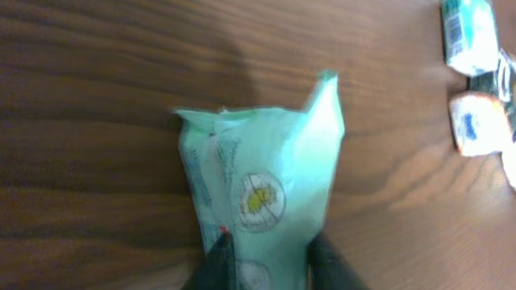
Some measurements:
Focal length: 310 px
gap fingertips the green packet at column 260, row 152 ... 35 millimetres
